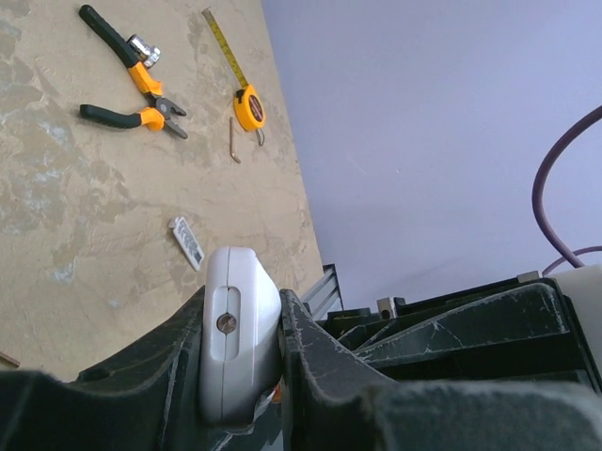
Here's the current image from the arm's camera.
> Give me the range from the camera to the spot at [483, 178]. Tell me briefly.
Approximately 72.8 cm.
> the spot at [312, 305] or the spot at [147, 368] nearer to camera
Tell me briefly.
That would be the spot at [147, 368].
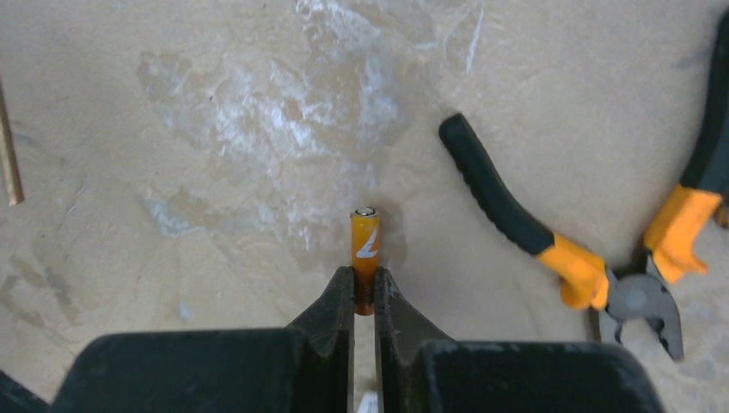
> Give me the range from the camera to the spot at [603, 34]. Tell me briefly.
Approximately 12.3 cm.
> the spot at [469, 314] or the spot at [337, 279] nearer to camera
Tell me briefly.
That would be the spot at [337, 279].
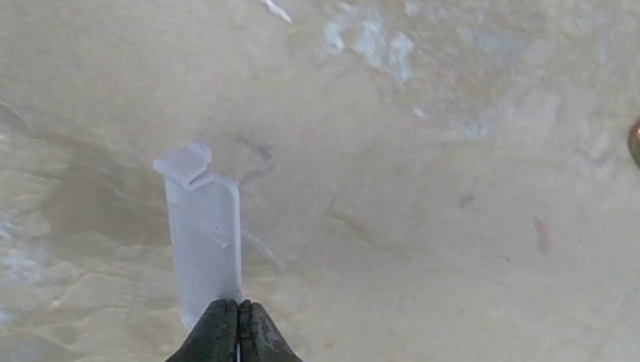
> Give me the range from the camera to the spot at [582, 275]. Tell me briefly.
Approximately 23.5 cm.
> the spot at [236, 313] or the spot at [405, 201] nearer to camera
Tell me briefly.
That would be the spot at [236, 313].
